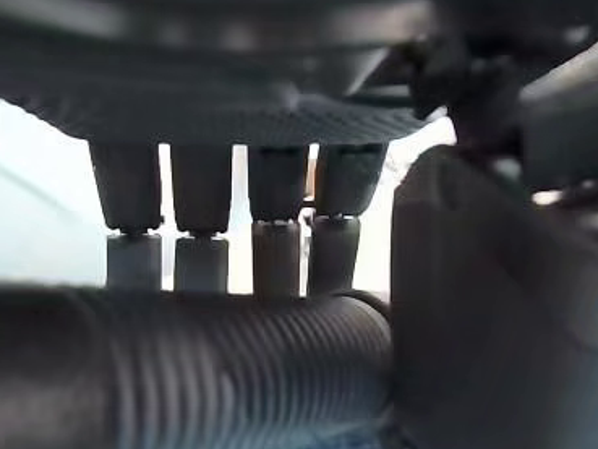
Of the spot at pixel (533,130) and the spot at pixel (222,196), which sits deeper in the scene? Answer in a sentence.
=> Of the spot at pixel (533,130) and the spot at pixel (222,196), the more distant from the viewpoint is the spot at pixel (222,196).
Is the spot at pixel (452,436) more than 3 cm from where the picture was taken? Yes or no?
=> Yes.
What's the depth of the spot at pixel (488,33) in this frame (cm)? Answer in a sentence.
=> Along the camera's viewing axis, the spot at pixel (488,33) is 5.4 cm out.
Compute the depth of the spot at pixel (127,179) in camera coordinates. Give it in cm. Answer in a sentence.
=> From the look of it, the spot at pixel (127,179) is 11.6 cm from the camera.
